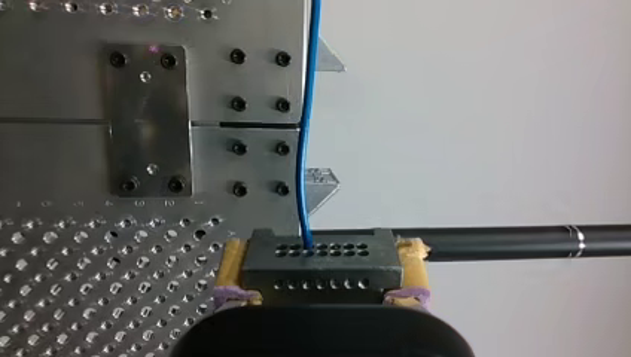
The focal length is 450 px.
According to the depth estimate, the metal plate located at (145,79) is 29 cm from the camera.
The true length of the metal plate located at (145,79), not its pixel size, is 10 cm.
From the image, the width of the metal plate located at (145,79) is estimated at 5 cm.
